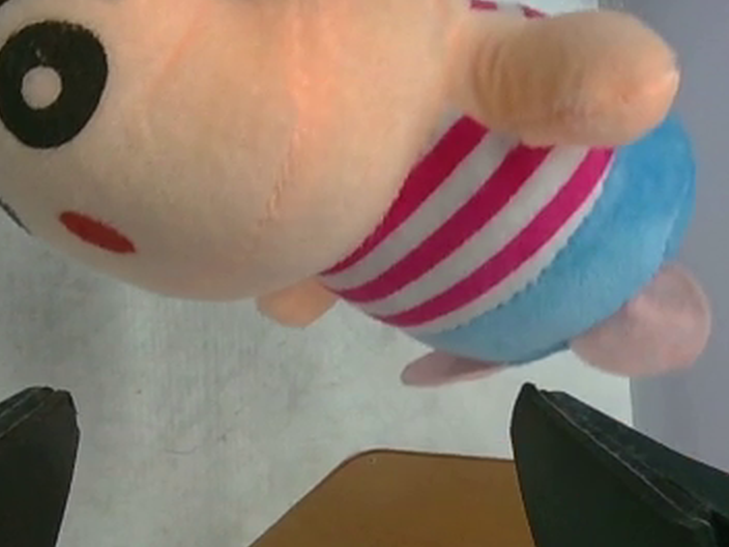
1. Sorting detections by x descending, would the striped shirt at x=485, y=212 come before or after an object sitting exactly at the image centre?
A: before
B: after
A
2. If the left and right halves of the photo were swapped, would the part of the striped shirt at x=485, y=212 end up in the right half?
A: no
B: yes
A
